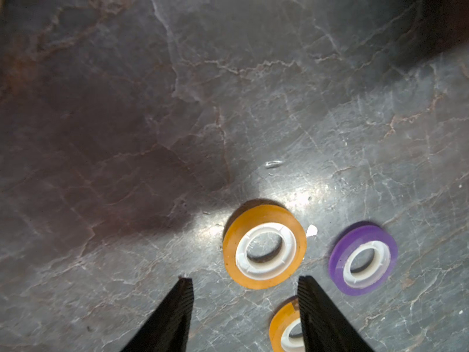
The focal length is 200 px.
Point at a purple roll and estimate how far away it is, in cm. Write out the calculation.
Pixel: (366, 237)
Endpoints: (340, 290), (384, 231)
Apparent span = sqrt((384 - 340)**2 + (290 - 231)**2) = 74 px
Real span ~ 5.3 cm
Depth = focal length * real span / apparent span = 200 * 5.3 / 74 = 14.3 cm
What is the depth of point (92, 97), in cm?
9.0
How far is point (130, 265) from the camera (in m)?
0.12
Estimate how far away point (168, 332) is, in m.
0.07
